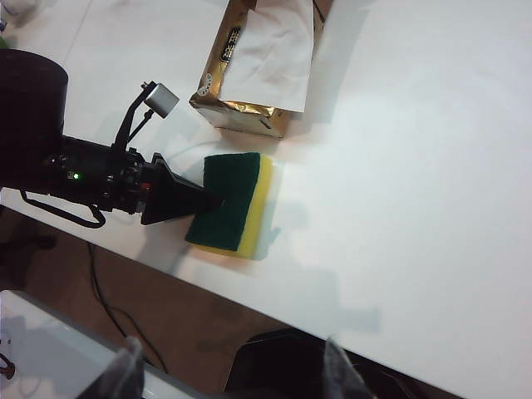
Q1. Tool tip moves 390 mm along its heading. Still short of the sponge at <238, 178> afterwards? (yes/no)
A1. no

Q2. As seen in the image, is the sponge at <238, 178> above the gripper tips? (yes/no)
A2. yes

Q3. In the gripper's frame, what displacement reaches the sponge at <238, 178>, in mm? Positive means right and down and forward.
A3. [-29, 101, 274]

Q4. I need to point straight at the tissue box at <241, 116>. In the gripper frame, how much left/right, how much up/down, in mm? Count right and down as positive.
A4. [-27, 48]

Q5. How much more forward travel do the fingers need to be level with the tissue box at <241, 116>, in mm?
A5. 308

